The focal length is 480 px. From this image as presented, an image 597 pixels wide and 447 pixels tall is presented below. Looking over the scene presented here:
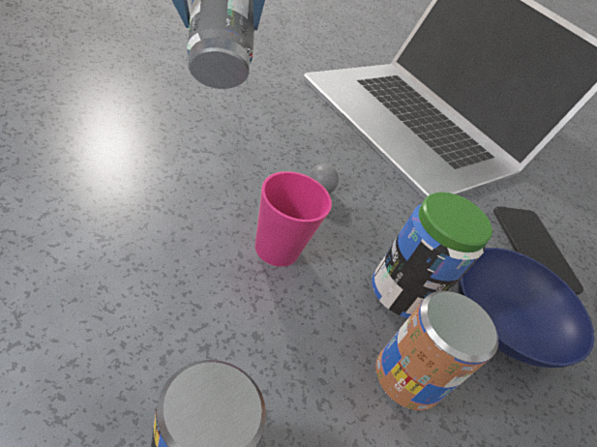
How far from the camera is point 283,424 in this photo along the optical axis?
1.405 feet

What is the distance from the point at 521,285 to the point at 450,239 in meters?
0.229

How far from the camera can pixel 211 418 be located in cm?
30.4

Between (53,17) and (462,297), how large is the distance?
0.789 metres

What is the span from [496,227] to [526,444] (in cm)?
33.7

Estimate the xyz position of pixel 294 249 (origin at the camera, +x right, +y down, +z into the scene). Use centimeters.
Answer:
(-0.5, 2.9, 53.4)

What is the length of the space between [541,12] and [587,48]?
10.1 cm

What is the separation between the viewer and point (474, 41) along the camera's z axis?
0.899 m

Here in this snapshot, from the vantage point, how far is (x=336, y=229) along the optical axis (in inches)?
24.90

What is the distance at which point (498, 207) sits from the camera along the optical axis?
0.760 meters

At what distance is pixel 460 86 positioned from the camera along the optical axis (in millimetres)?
918

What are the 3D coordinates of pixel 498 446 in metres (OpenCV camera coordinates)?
(0.200, 0.223, 0.476)

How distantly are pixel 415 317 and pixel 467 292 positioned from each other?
0.199m

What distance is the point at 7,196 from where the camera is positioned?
0.518m

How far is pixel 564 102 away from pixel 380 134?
0.296 m

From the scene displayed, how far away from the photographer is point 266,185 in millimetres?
523

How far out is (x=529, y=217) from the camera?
765mm

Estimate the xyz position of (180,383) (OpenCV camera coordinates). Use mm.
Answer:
(-80, 109, 315)
